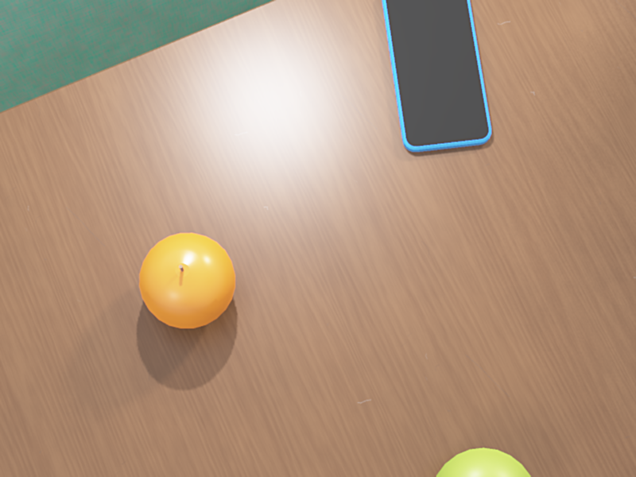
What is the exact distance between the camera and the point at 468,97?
932 millimetres

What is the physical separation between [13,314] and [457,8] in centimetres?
42.5

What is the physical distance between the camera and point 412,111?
92.9cm

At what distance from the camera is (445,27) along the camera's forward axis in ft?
3.112

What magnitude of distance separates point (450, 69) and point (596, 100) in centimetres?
11.9

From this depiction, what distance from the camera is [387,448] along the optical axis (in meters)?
0.868

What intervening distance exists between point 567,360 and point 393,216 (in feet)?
0.559

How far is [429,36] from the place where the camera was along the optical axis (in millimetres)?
947

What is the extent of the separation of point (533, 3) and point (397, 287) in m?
0.264

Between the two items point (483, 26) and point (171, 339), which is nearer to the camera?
point (171, 339)

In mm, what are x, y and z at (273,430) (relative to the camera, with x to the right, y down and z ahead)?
(-33, 142, 872)

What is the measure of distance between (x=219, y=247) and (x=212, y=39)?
193 mm

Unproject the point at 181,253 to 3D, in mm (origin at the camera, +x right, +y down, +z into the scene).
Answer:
(-97, 11, 843)

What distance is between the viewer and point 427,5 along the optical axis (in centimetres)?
95.4

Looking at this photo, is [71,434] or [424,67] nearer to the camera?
[71,434]

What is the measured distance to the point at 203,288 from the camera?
83.9 centimetres

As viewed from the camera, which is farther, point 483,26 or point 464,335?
point 483,26

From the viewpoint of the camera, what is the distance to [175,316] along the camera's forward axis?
2.776 ft

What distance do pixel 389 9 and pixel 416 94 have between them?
7.7 centimetres

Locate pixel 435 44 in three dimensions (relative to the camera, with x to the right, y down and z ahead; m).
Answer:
(0.094, -0.155, 0.945)

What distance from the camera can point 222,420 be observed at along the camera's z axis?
2.868 ft
